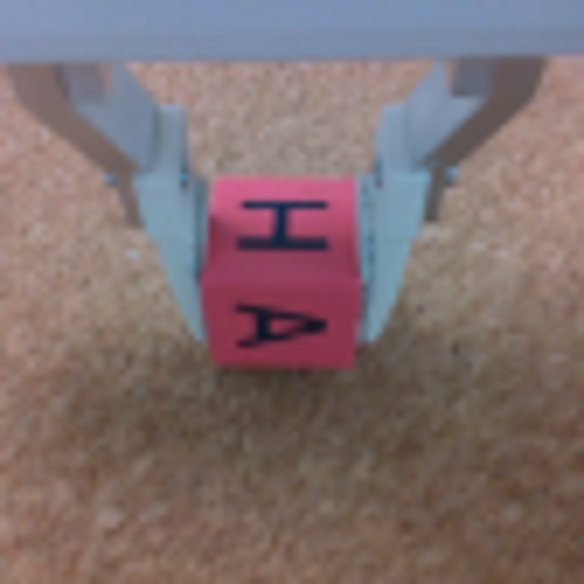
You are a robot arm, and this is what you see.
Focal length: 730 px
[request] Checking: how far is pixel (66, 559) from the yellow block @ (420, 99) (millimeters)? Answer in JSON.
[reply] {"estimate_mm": null}
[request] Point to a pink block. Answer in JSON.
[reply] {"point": [288, 267]}
